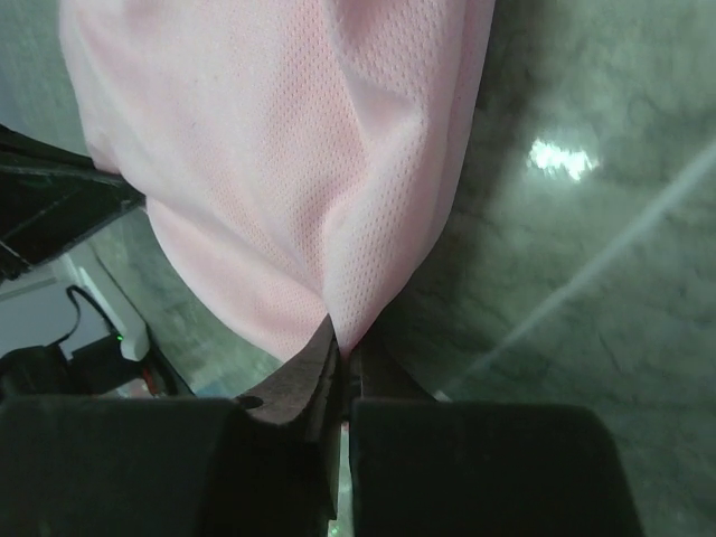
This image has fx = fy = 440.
* **camera-to-spot at (422, 191) distance:** 9.4 centimetres
* **the spot at (408, 97) or the spot at (141, 346) in front:** the spot at (408, 97)
* **the spot at (63, 131) distance from lens:** 39.8 centimetres
* **estimated depth of the spot at (140, 244):** 34.9 centimetres
* **camera-to-spot at (518, 102) distance:** 8.4 centimetres
